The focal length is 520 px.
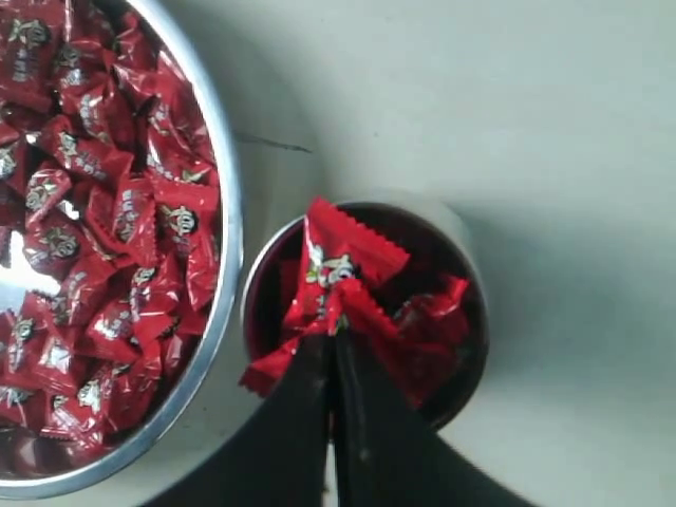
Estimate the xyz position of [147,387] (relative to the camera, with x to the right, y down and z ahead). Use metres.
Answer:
(-0.077, 0.064, 0.214)

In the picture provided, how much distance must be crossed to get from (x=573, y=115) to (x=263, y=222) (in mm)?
128

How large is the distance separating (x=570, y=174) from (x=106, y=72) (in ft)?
0.635

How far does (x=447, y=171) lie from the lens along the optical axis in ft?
0.668

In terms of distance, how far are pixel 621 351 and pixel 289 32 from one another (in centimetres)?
17.8

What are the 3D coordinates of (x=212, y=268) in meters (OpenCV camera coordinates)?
(-0.048, 0.015, 0.203)

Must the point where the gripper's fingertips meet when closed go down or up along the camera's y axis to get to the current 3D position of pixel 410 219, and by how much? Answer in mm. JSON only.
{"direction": "up", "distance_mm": 35}

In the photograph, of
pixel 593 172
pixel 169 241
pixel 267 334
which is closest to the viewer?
pixel 267 334

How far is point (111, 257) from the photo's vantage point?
0.225 meters

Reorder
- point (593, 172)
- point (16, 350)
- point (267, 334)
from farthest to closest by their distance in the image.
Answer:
point (16, 350)
point (593, 172)
point (267, 334)

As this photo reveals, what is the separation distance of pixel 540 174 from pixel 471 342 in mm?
89

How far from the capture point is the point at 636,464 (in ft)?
0.633

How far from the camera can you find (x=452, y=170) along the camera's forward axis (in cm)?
20.3

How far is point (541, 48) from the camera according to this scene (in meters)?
0.193

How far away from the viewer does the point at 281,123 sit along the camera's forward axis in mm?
219

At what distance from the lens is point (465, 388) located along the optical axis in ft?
0.438

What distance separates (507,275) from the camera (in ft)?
0.657

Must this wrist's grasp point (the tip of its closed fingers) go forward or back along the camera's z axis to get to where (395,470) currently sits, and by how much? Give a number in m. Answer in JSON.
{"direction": "back", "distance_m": 0.054}

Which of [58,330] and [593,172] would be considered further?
[58,330]

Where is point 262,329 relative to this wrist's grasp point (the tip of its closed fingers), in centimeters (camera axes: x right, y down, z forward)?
(-2.0, -0.4, 2.7)

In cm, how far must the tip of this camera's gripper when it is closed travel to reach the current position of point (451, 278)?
4.1

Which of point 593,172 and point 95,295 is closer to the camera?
point 593,172

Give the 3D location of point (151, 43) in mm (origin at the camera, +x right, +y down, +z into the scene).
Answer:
(-76, -77, 216)

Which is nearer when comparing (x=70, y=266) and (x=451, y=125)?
(x=451, y=125)

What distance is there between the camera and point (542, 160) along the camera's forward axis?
19.5 cm

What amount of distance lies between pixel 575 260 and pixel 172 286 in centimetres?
15.8
